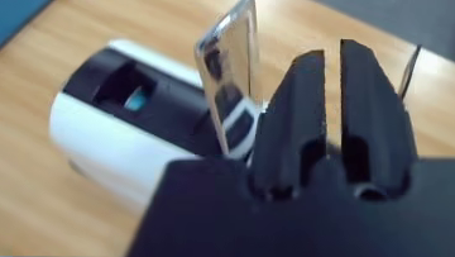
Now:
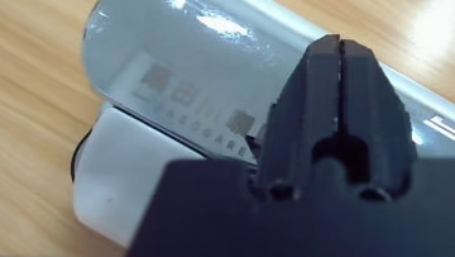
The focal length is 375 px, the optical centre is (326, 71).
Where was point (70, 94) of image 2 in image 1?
hidden
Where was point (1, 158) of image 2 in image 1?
[31, 151]
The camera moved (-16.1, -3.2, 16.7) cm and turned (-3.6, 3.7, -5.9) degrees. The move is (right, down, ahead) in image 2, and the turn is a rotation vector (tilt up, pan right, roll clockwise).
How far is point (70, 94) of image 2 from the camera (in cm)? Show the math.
Same point in image 1: hidden, so can't triangulate
Estimated depth ~ 29.6 cm
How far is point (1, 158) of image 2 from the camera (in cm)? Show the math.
Same point in image 1: (31, 151)
Lens distortion: small
With the camera's turn undone = (31, 151) rotated by (3.6, -3.7, 5.9) degrees = (-13, 97)
Parallax in y = 97 - 158 = -61 px
Pixels from centre = 97 - 71 = 26 px
Depth = (focal length * move down - pixels from centre * move ahead) / parallax = (375 * (-3.2) - 26 * 16.7) / (-61) = (-1200 - 434.2) / (-61) = -1634.2 / (-61) = 26.8 cm
